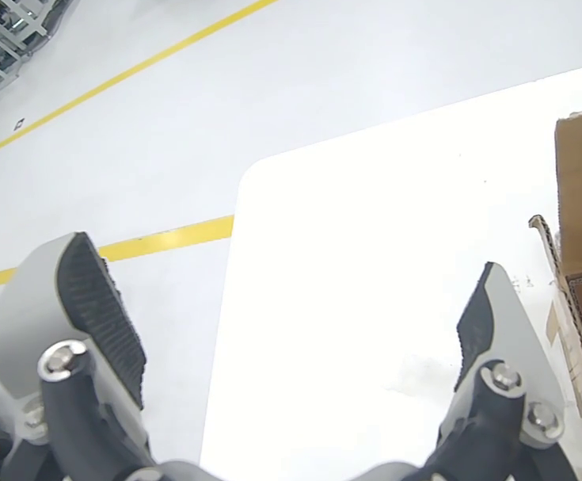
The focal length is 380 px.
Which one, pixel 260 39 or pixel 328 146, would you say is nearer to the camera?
pixel 328 146

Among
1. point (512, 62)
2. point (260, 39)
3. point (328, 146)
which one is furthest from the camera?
point (260, 39)

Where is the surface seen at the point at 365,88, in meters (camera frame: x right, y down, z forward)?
(0.295, -0.601, 1.501)

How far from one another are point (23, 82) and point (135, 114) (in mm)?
2439

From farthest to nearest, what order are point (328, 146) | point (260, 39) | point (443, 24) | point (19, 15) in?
point (19, 15)
point (260, 39)
point (443, 24)
point (328, 146)

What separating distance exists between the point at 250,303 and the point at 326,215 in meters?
0.173

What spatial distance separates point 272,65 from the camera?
6.089 ft

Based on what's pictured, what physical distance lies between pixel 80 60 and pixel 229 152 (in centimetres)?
240.7

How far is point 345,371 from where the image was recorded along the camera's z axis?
0.461 meters

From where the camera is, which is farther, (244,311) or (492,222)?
(244,311)

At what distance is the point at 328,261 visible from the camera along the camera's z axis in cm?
53.6

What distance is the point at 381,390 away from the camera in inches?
17.01

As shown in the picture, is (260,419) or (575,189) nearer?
(575,189)

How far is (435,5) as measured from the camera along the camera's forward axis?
1.508 meters

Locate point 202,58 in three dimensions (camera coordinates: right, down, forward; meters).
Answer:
(-0.517, -1.061, 2.201)

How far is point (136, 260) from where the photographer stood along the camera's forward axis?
172.3cm

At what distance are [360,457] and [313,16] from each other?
198.7cm

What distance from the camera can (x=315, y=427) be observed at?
17.68 inches

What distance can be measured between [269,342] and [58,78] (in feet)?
12.186

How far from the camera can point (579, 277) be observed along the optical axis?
0.256 metres

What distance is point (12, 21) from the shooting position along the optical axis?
3.972m

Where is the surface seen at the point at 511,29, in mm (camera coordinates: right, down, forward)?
(771, -738, 1297)

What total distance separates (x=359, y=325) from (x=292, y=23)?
189.6 cm
